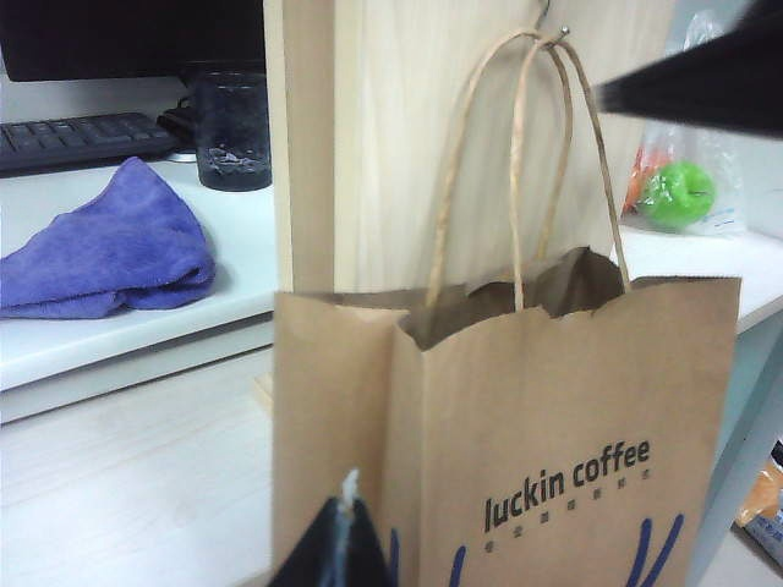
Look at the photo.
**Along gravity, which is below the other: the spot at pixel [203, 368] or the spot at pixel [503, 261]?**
The spot at pixel [203, 368]

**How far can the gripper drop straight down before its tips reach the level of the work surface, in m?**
0.174 metres

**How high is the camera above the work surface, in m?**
0.255 metres

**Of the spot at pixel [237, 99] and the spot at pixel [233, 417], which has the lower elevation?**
The spot at pixel [233, 417]

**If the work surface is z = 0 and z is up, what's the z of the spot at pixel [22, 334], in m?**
0.055 metres

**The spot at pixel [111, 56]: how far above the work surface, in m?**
0.150 metres

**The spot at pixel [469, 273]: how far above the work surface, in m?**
0.131 metres

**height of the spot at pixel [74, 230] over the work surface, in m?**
0.089 metres

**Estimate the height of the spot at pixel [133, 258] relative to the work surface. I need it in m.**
0.087 metres

